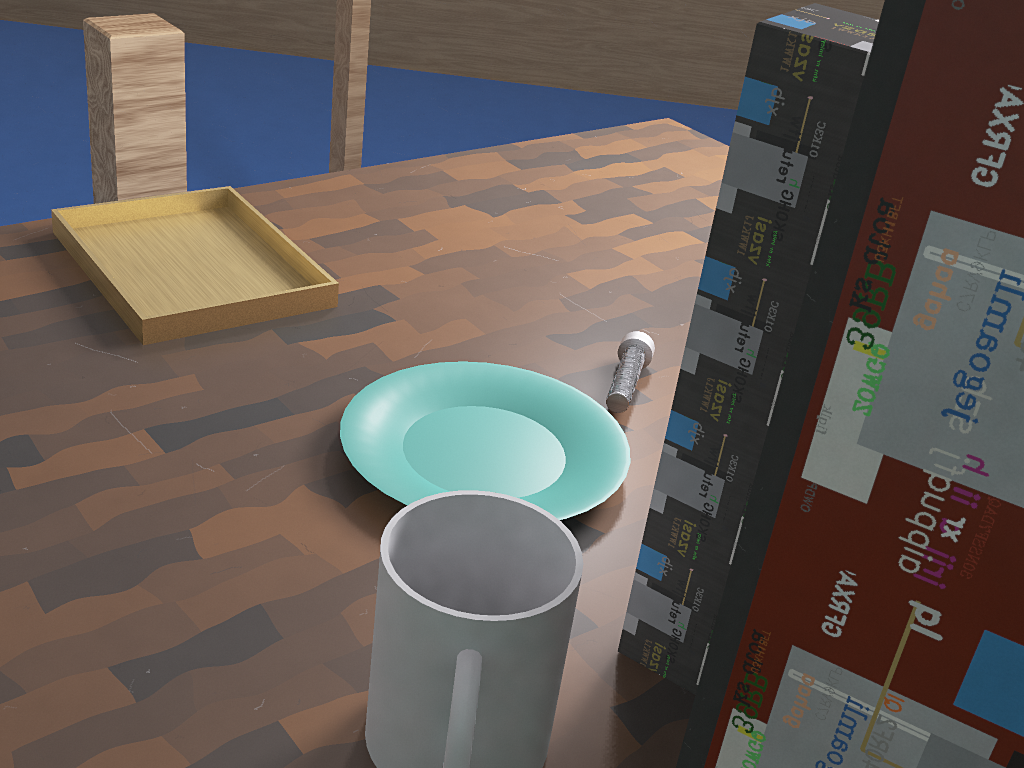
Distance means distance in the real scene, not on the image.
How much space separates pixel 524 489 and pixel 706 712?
340 millimetres

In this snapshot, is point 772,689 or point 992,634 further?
point 772,689

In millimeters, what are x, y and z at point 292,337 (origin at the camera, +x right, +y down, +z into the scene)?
(-152, -32, 849)

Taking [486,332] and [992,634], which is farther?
[486,332]

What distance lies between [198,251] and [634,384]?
35.8 centimetres

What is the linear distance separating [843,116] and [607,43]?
12.788ft

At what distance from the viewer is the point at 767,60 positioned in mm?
458

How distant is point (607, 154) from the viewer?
1243mm

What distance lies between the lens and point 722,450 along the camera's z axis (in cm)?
53.5

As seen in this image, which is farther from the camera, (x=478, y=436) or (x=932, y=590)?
(x=478, y=436)

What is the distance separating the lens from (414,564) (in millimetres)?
543

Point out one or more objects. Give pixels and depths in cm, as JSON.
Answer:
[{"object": "plate", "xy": [485, 437], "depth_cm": 76.3}, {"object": "tray", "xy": [191, 263], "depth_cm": 91.9}]

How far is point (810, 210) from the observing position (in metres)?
0.470

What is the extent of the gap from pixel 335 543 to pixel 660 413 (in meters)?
0.260

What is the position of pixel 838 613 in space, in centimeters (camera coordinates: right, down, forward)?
(9.3, 6.5, 34.7)

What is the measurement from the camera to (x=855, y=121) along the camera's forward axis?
0.290 m

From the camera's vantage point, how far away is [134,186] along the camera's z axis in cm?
186.6

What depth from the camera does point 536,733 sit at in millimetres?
520
